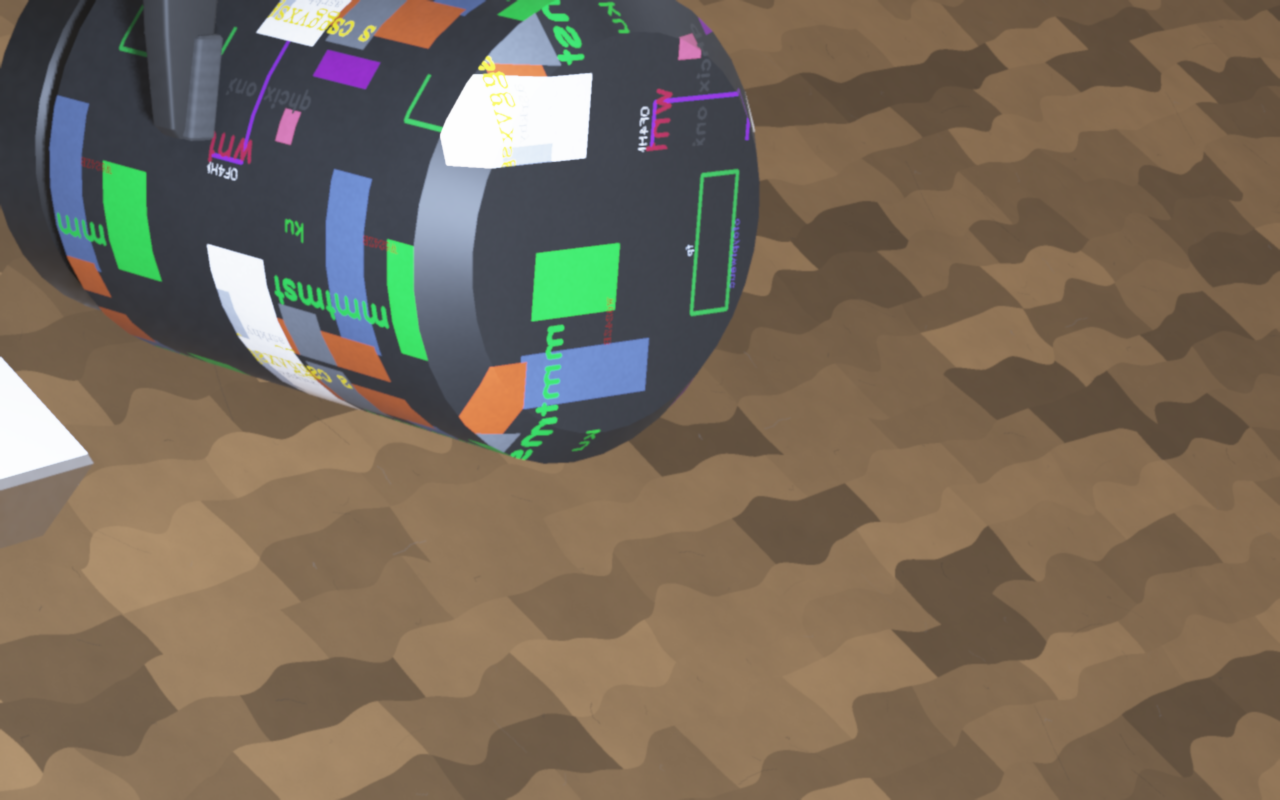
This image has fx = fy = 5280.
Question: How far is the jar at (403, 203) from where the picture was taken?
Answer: ~0.759 meters.

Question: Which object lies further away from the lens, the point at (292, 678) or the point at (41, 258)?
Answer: The point at (292, 678).

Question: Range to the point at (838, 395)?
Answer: ~2.965 meters.

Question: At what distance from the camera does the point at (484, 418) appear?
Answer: ~0.772 meters.

